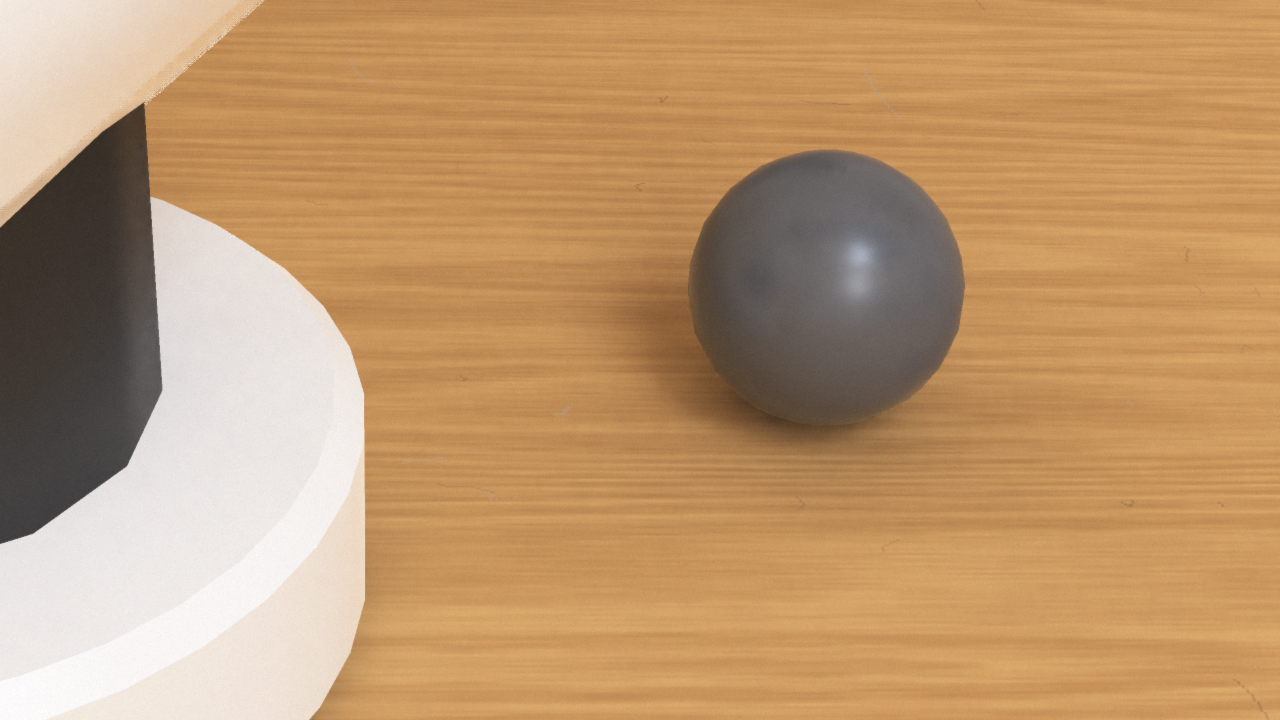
How far back from the lens is the ball @ 826,287?
(A) 36.6 centimetres
(B) 23.1 centimetres
A
What's farther from the viewpoint: the spot at pixel 472,13 or the spot at pixel 71,564?
(A) the spot at pixel 472,13
(B) the spot at pixel 71,564
A
What distance is the spot at pixel 2,48 from the camera at?
(A) 37.7 centimetres
(B) 24.3 centimetres
(C) 15.7 centimetres
(D) 10.1 centimetres
B
How far does the camera sit from the spot at pixel 149,601?
(A) 15.2 centimetres
(B) 29.7 centimetres
B
camera to the spot at pixel 93,144 distance pls
(A) 19.2 centimetres
(B) 29.0 centimetres
(C) 43.8 centimetres
(D) 12.7 centimetres
B
Could you check if the spot at pixel 151,423 is closer to the camera than 23 centimetres?
(A) No
(B) Yes
A
Say whether the spot at pixel 64,114 is located less than 47 centimetres from the camera that shot this.
(A) Yes
(B) No
A
Please estimate how far the spot at pixel 71,564 lies from the ball @ 826,287.
(A) 12.1 centimetres
(B) 23.0 centimetres
A
